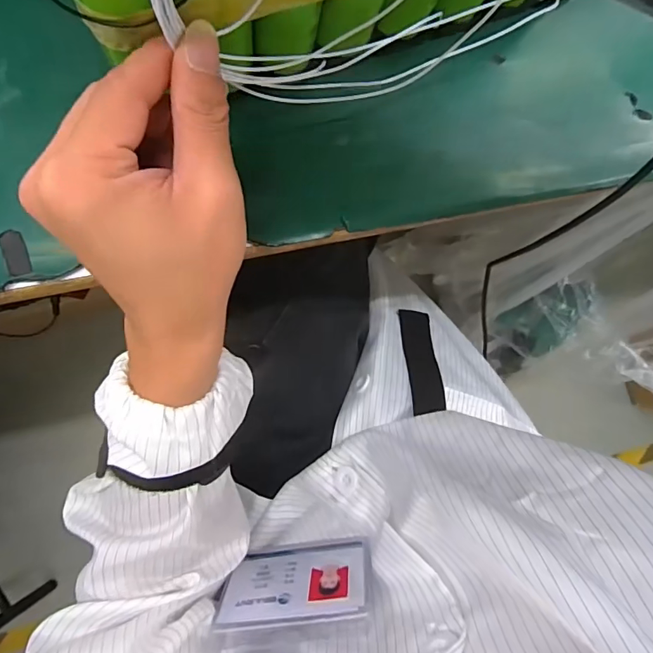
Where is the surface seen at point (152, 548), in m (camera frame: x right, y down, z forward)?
(-0.096, 0.123, 0.252)

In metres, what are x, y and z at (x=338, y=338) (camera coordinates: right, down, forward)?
(0.010, 0.011, 0.405)

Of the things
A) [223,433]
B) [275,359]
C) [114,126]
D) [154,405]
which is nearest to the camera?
[114,126]

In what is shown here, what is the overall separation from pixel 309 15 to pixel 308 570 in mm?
327

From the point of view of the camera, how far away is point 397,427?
35.2 cm

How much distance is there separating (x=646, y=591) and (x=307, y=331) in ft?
0.887

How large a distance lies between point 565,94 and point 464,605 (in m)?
0.301

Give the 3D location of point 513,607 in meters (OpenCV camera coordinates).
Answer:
(0.092, 0.138, 0.225)

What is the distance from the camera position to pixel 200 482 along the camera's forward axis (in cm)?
26.9

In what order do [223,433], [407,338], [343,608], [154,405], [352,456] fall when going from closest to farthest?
1. [154,405]
2. [223,433]
3. [343,608]
4. [352,456]
5. [407,338]

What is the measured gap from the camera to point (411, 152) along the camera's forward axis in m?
0.282

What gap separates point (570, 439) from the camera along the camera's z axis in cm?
106.4

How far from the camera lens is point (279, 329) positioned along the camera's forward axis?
14.99 inches

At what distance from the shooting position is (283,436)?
0.385m

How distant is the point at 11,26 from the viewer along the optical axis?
9.31 inches

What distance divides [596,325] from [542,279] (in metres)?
0.151

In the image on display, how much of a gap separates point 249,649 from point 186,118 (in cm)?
27.8

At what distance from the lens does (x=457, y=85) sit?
0.273 meters

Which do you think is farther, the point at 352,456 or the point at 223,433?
the point at 352,456

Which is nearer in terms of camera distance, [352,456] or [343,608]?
[343,608]

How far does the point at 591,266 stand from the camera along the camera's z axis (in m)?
0.640

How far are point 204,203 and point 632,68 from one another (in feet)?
0.889

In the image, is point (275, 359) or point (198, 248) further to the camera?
point (275, 359)
